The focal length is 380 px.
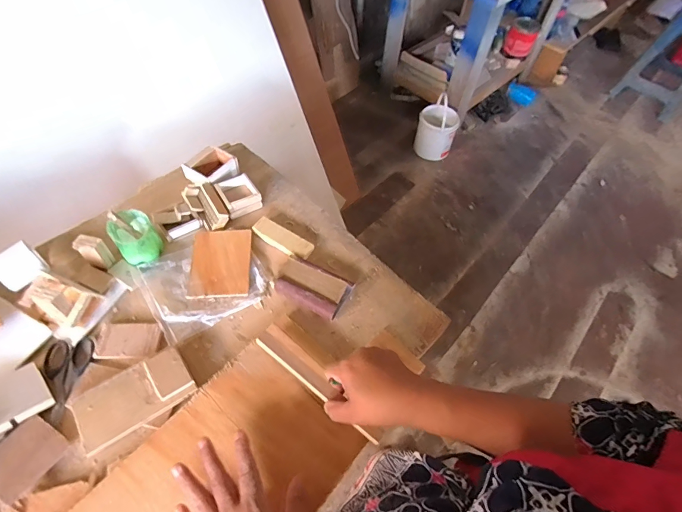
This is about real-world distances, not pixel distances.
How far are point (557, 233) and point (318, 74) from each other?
120.2 cm

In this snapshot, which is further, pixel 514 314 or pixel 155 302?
pixel 514 314

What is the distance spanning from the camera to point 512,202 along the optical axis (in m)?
1.785

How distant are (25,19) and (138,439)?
91.5cm

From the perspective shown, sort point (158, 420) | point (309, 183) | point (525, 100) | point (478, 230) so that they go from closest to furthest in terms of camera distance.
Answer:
point (158, 420), point (309, 183), point (478, 230), point (525, 100)

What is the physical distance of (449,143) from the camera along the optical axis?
185.6 centimetres

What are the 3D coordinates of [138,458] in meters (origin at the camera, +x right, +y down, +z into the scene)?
(-0.225, 0.225, 0.424)

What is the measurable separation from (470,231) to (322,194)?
71.5 cm

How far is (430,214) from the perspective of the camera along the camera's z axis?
1666 millimetres

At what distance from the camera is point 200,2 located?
0.922 m

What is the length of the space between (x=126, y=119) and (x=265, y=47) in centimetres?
43.1

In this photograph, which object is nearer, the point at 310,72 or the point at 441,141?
the point at 310,72

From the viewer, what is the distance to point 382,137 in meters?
2.205

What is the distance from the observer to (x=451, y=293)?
1.412m

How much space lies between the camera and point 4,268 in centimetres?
51.8

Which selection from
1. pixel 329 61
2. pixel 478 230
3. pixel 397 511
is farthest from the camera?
pixel 329 61

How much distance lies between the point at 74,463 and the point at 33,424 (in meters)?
0.067

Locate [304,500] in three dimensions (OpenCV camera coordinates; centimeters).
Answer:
(-3.8, 25.1, 39.1)

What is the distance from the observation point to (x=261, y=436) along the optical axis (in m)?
0.447

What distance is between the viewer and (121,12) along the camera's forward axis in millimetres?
882

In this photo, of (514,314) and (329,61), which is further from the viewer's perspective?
(329,61)

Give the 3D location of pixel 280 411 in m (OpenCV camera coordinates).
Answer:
(-0.074, 0.191, 0.467)

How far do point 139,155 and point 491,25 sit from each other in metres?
1.545
